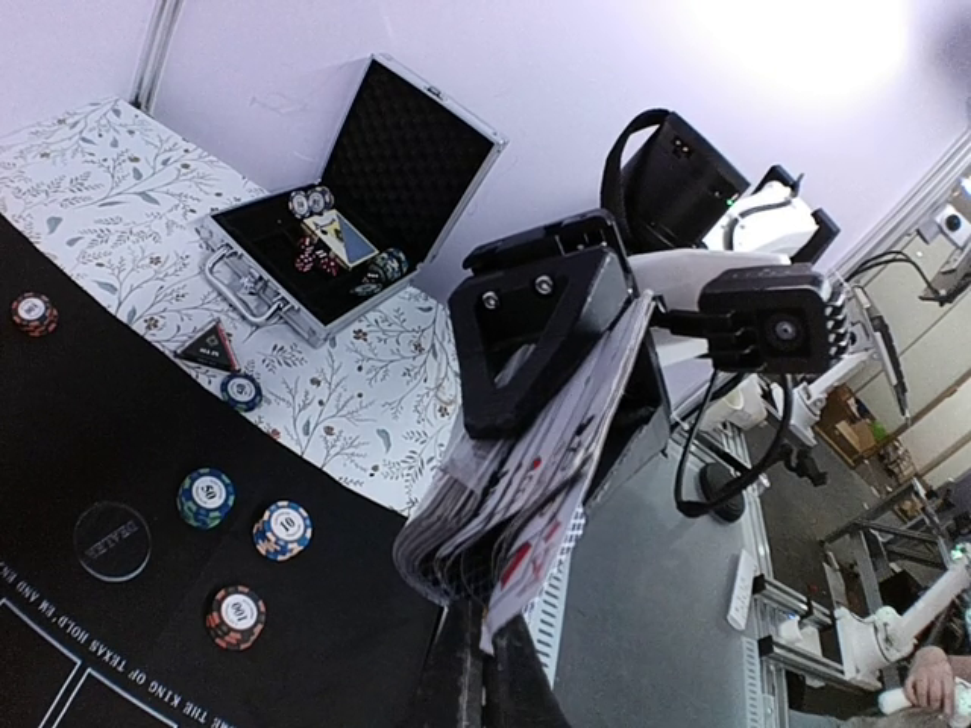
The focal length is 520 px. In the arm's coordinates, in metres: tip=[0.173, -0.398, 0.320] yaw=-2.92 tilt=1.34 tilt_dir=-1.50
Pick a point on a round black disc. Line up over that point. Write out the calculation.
Round black disc: at (113, 539)
Spot straight below the gripper: (482, 619)
Error right in the image ≈ -0.121 m
Error up in the image ≈ 0.097 m
Image right, in the arm's axes = (cos(yaw), sin(yaw)) = (cos(-2.92), sin(-2.92)) = (-0.976, -0.220)
Image up, in the arm's axes = (-sin(yaw), cos(yaw)) = (0.220, -0.976)
Move = error right * image right + error up * image up = -0.121 * (-0.976, -0.220) + 0.097 * (0.220, -0.976) = (0.139, -0.068) m
Target = tip + move = (0.173, -0.398) + (0.139, -0.068) = (0.312, -0.466) m
Distance to move = sqrt(0.139^2 + (-0.068)^2) = 0.155 m
Lined up before moving (within 0.02 m)? 0.155 >= 0.02, so no
